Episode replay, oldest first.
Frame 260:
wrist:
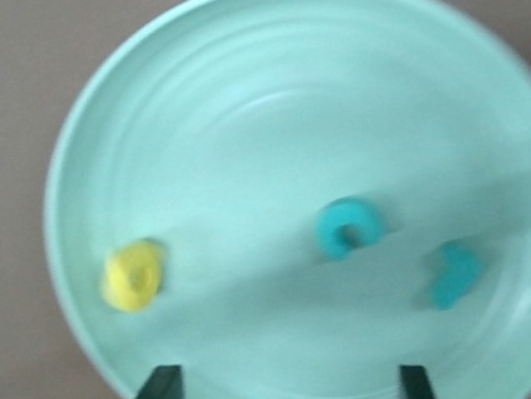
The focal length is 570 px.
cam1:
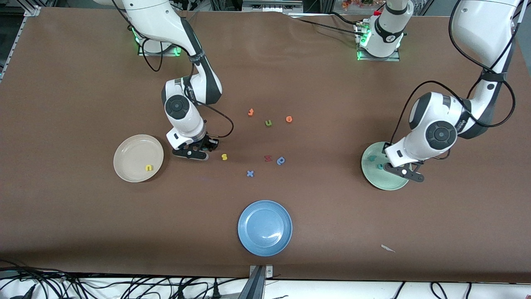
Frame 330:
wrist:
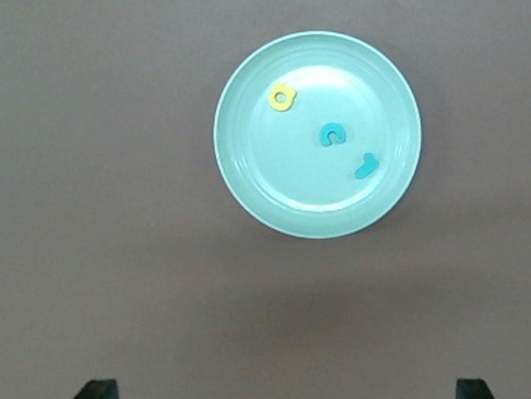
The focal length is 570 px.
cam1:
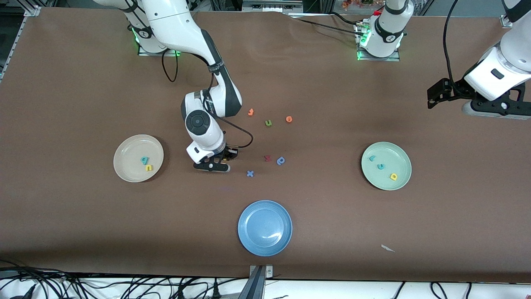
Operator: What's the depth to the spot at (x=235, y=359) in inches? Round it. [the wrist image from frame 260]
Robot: 10 inches.
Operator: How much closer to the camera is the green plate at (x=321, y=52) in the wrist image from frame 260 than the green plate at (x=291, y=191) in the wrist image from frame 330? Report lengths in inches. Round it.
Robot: 14 inches.
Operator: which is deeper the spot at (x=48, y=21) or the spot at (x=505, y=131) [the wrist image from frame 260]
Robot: The spot at (x=48, y=21).
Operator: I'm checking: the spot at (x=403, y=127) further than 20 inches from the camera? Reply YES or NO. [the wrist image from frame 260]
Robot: NO.
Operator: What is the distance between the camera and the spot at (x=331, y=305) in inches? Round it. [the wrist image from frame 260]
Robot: 9 inches.
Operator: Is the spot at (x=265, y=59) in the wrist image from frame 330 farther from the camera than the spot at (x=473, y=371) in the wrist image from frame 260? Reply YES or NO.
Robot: YES.
